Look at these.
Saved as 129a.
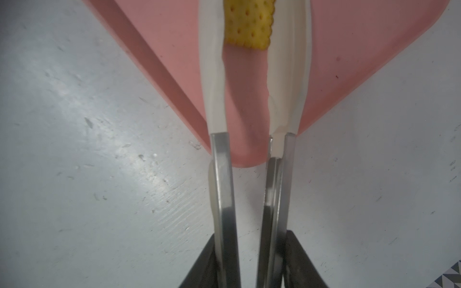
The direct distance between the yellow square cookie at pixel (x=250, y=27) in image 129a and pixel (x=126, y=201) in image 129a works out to fourteen centimetres.
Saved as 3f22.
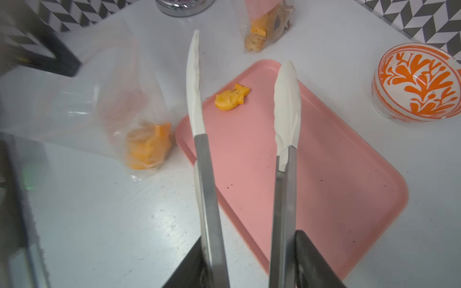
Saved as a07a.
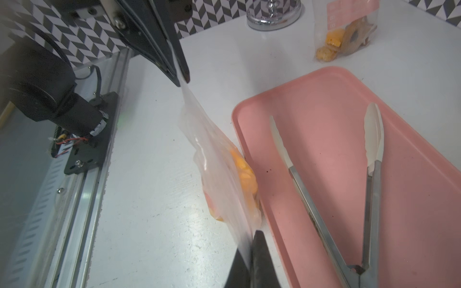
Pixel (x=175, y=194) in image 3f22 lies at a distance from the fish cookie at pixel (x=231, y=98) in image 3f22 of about seventeen centimetres.
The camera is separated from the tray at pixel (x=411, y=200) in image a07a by nineteen centimetres.
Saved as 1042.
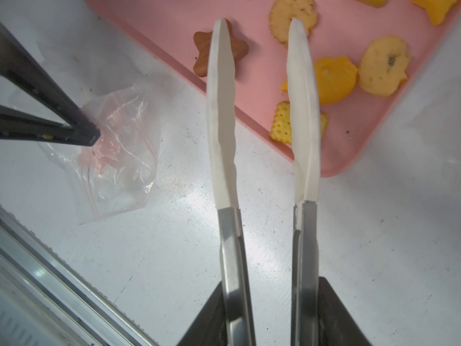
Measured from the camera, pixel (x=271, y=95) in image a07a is thirty-one centimetres away.
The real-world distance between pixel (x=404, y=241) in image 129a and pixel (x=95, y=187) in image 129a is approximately thirty-nine centimetres.
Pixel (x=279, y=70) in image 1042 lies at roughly eighteen centimetres from the camera.
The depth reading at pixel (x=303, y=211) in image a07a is twenty centimetres.
